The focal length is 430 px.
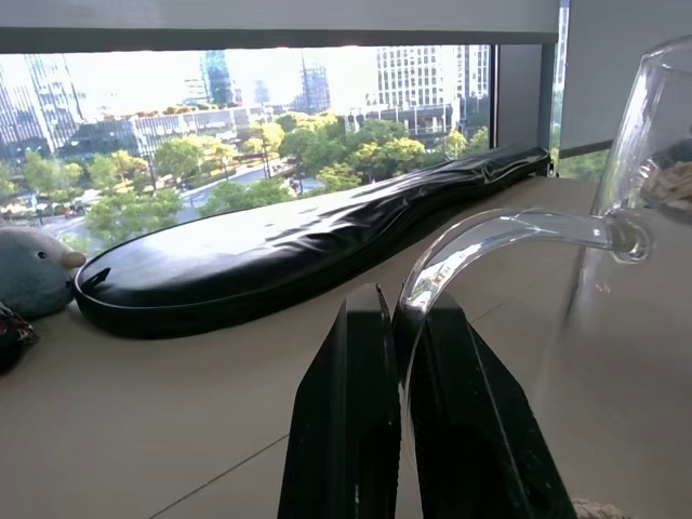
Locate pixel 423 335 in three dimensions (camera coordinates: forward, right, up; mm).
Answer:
(74, 13, -13)

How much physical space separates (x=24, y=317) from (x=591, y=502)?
359 mm

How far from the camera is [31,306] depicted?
0.31 meters

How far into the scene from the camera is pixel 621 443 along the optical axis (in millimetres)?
130

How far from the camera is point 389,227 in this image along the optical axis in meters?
0.35

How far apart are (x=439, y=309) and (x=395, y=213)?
0.29m

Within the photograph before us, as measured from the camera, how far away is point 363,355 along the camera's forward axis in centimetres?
6.8

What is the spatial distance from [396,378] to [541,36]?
108.0 cm

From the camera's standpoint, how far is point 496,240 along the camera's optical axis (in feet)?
0.28

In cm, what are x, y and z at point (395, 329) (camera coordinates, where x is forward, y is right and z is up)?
(8.1, 0.9, -1.3)

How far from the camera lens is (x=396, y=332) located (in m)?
0.08

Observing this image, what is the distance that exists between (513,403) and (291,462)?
3.3 centimetres

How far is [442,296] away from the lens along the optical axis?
0.265 ft

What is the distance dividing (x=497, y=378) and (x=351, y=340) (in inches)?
0.94

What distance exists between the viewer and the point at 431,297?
80 millimetres

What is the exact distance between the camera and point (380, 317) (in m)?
0.07

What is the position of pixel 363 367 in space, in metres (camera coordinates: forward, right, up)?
(0.066, 0.002, -0.017)
